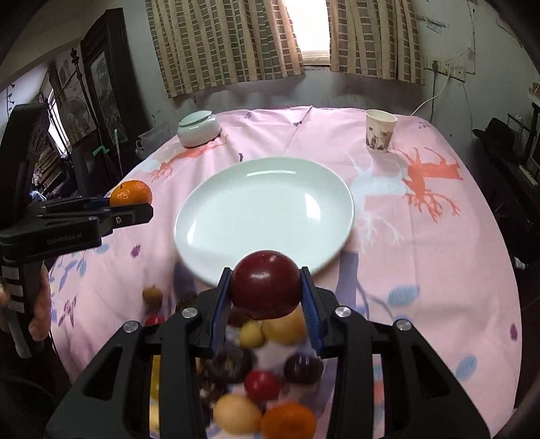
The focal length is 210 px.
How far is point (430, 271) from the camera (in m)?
0.187
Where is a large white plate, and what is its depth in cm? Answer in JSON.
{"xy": [289, 206], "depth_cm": 31.1}
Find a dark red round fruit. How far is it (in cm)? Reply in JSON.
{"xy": [265, 281], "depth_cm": 9.7}
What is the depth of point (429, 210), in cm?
24.7
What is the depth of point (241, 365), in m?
0.154
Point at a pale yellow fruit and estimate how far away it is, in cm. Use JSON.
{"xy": [289, 330], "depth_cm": 16.8}
